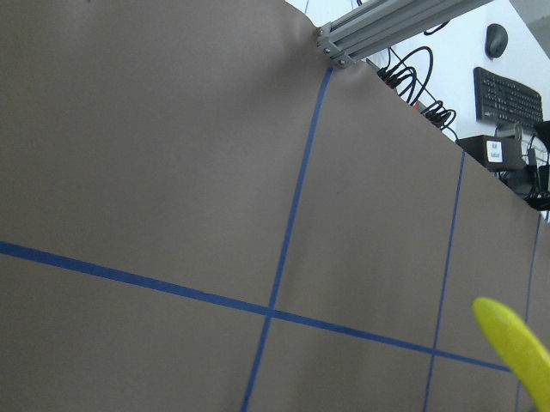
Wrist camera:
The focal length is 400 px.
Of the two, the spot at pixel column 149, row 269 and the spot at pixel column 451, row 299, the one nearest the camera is the spot at pixel column 149, row 269.
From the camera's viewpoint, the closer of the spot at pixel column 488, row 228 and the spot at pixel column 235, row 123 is the spot at pixel column 235, row 123.
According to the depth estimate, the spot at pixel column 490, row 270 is 86.4 centimeters from the camera.
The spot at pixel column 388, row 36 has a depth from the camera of 51.5 centimeters.
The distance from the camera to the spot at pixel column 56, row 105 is 36.7 centimeters.
